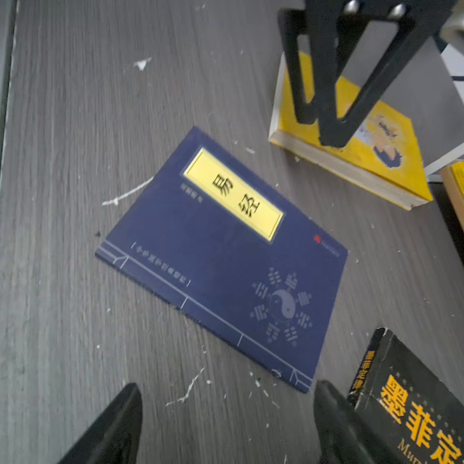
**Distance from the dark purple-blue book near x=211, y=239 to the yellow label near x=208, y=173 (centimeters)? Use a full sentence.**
distance from the yellow label near x=208, y=173 to the dark purple-blue book near x=211, y=239 is roughly 5.6cm

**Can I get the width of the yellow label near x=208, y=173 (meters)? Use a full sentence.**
The yellow label near x=208, y=173 is approximately 0.031m in width.

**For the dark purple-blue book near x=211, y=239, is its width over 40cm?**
no

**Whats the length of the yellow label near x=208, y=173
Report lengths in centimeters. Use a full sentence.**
The span of the yellow label near x=208, y=173 along its longest direction is 9.3cm.

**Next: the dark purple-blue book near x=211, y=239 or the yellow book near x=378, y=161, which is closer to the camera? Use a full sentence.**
Of the dark purple-blue book near x=211, y=239 and the yellow book near x=378, y=161, the lower depth value goes to the dark purple-blue book.

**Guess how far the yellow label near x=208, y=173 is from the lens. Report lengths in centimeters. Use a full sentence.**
In camera coordinates, the yellow label near x=208, y=173 has a depth of 23.0cm.

